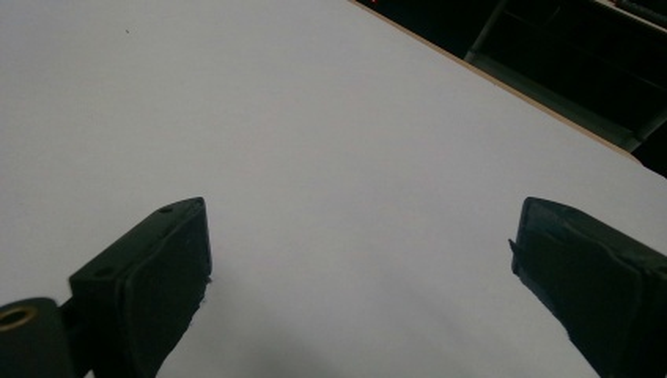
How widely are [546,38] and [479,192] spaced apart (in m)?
1.566

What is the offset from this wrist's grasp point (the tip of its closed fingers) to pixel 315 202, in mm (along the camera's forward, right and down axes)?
(67, -18, 1)

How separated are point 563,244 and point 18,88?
236 mm

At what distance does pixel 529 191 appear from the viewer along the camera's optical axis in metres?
0.255

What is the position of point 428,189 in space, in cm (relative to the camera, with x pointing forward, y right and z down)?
(21.8, 6.1, 0.1)

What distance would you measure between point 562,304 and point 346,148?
0.161m

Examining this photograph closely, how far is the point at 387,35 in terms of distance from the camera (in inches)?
16.24

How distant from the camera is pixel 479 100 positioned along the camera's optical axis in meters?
0.356

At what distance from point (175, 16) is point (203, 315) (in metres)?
0.255

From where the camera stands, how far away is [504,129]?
322 millimetres

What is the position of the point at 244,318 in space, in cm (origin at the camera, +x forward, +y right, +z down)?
(12.6, -3.3, 4.8)

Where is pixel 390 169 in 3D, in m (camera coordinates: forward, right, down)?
(0.221, 0.037, -0.013)

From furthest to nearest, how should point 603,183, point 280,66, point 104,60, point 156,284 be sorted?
1. point 603,183
2. point 280,66
3. point 104,60
4. point 156,284

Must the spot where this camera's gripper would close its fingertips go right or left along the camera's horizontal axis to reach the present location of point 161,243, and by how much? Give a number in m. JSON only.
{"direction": "left", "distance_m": 0.043}

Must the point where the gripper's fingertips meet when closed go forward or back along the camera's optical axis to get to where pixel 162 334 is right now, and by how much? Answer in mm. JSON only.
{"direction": "back", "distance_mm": 46}

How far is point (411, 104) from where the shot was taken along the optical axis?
11.72 inches

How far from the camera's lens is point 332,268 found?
154mm

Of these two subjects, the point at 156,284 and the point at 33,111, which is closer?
the point at 156,284

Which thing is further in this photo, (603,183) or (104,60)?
(603,183)

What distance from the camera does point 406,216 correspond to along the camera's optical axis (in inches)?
7.62

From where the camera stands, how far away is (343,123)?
0.242 metres

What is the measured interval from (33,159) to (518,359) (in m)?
0.227

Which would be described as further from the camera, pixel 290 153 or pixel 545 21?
pixel 545 21

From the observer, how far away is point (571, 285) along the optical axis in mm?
72

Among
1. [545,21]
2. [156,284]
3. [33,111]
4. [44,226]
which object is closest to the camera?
[156,284]

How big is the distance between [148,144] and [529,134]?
33.0 centimetres

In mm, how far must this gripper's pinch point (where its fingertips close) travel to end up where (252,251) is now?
59
